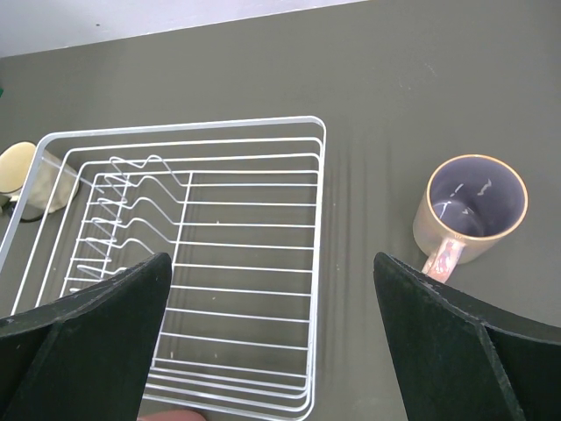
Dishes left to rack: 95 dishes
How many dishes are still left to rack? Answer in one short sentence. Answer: There are 95 dishes left to rack.
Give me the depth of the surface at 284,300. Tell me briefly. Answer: The depth is 17.1 inches.
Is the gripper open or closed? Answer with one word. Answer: Open
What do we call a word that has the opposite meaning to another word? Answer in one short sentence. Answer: It is called an antonym.
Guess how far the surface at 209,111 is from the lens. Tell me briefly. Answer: Somewhere near 22.5 inches.
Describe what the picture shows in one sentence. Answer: Two black gripper fingers reach over a dark grey surface holding a white wire rack, a purplish cup with a pale handle on the right, and a cream-coloured cup partly behind the rack on the left.
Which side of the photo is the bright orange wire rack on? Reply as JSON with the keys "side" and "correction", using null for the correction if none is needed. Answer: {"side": "left", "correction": "The wire rack is white, not bright orange."}
